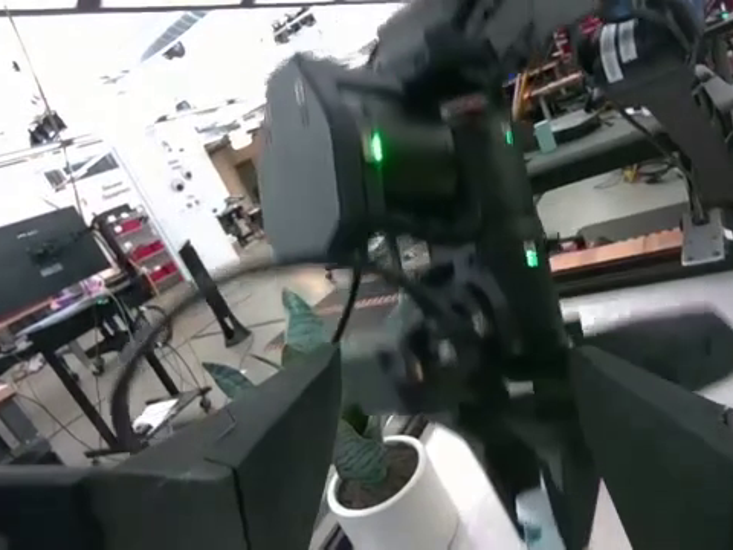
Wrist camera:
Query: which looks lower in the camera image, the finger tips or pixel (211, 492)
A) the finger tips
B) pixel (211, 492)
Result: B) pixel (211, 492)
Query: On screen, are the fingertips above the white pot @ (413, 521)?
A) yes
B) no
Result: A) yes
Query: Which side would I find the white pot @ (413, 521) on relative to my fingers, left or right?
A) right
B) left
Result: B) left
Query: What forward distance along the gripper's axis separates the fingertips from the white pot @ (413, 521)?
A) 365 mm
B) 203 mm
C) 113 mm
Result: B) 203 mm
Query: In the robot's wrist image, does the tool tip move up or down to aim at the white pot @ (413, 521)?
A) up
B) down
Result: B) down
